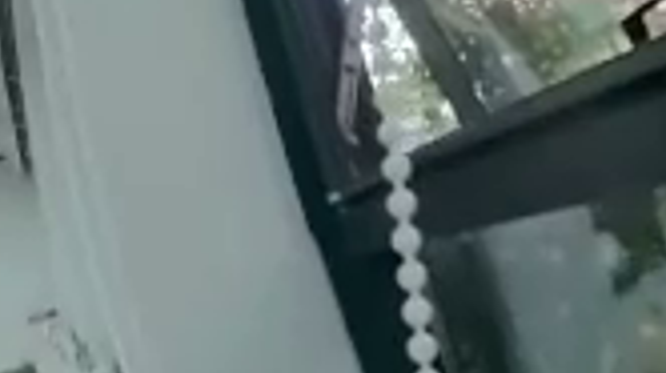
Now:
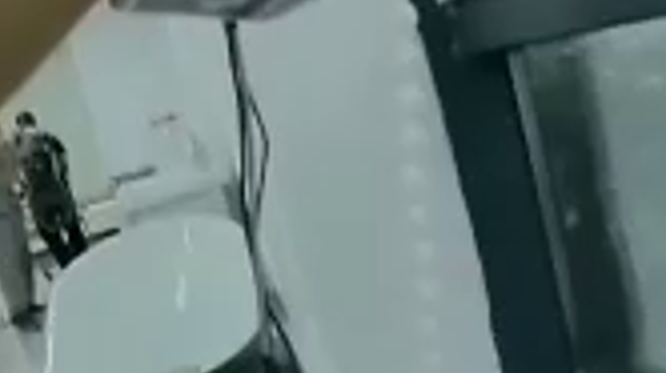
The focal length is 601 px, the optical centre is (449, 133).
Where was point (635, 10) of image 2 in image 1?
[541, 201]
